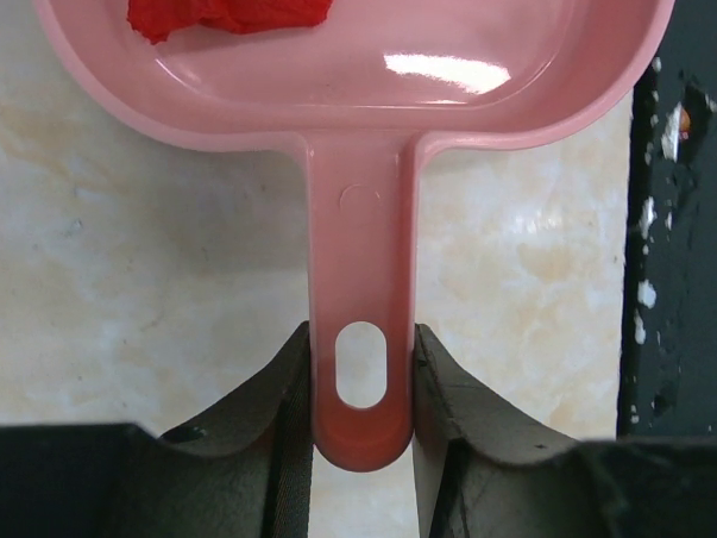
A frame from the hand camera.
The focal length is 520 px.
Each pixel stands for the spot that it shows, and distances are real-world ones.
1. How far do you reckon the spot at pixel (319, 275) is from the spot at pixel (415, 231)? Answer in a sentence.
The spot at pixel (415, 231) lies at a distance from the spot at pixel (319, 275) of about 2.6 centimeters.
2. Which has more distance from the camera: the spot at pixel (415, 231) or the spot at pixel (687, 86)? Answer in a sentence.
For the spot at pixel (687, 86) versus the spot at pixel (415, 231), the deeper object is the spot at pixel (687, 86).
3. Taking depth into account, what's the distance between the spot at pixel (627, 114) and the spot at pixel (189, 410)? Answer in a sentence.
The spot at pixel (627, 114) and the spot at pixel (189, 410) sit about 18.3 centimeters from each other.
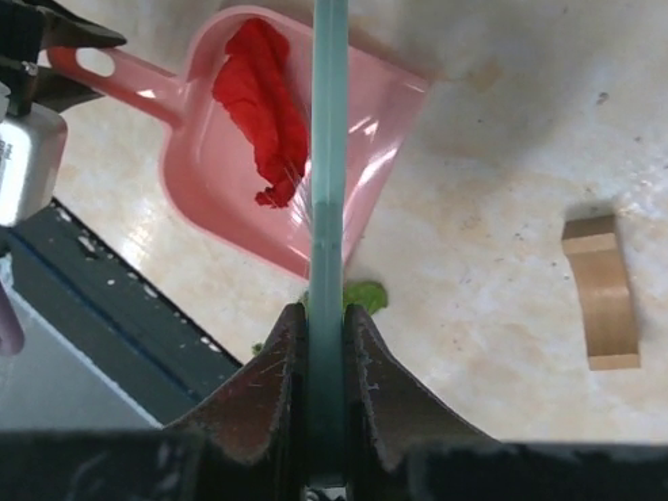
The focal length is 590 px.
4. How far do you reckon the spot at pixel (216, 224) is from the spot at pixel (156, 23)? Answer in a sentence.
The spot at pixel (156, 23) lies at a distance from the spot at pixel (216, 224) of about 13.0 centimeters.
5. Which has more distance from the camera: the spot at pixel (37, 207) or the spot at pixel (156, 23)? Answer in a sentence.
For the spot at pixel (156, 23) versus the spot at pixel (37, 207), the deeper object is the spot at pixel (156, 23).
6. Taking depth into account, what's the distance between the spot at pixel (49, 462) and the spot at pixel (37, 207)? Answer in a sentence.
The spot at pixel (49, 462) and the spot at pixel (37, 207) sit about 20.4 centimeters from each other.
